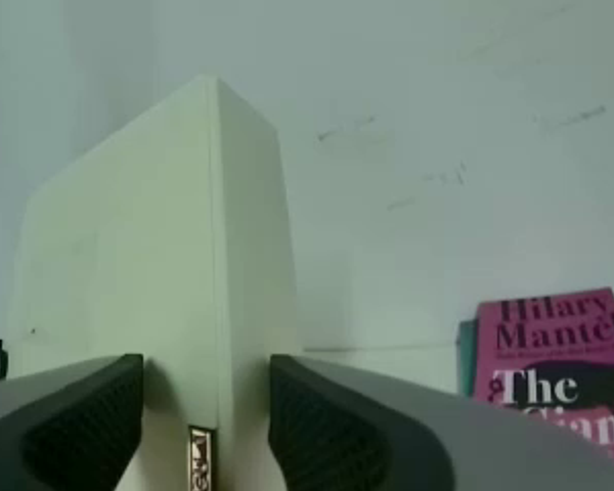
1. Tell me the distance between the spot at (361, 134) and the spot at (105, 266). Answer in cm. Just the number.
30.8
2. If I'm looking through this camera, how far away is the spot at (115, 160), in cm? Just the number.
11.7
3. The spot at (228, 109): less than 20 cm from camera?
Yes
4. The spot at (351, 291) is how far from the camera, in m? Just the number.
0.446
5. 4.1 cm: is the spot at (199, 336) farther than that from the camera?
Yes
